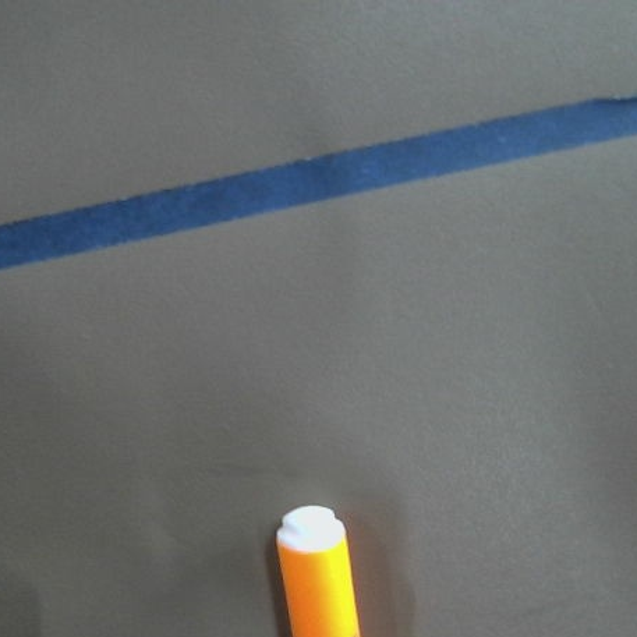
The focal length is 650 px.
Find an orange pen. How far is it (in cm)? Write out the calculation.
Pixel: (311, 542)
Edge pixels: (285, 594), (352, 584)
Span in the image = √((352 - 285)² + (594 - 584)²) = 68 px
Real span ≈ 1.6 cm
Distance = focal length × real span / span in the image = 650 × 1.6 / 68 = 15.3 cm
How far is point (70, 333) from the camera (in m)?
0.15
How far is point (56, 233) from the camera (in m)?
0.15
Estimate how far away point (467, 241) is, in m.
0.15
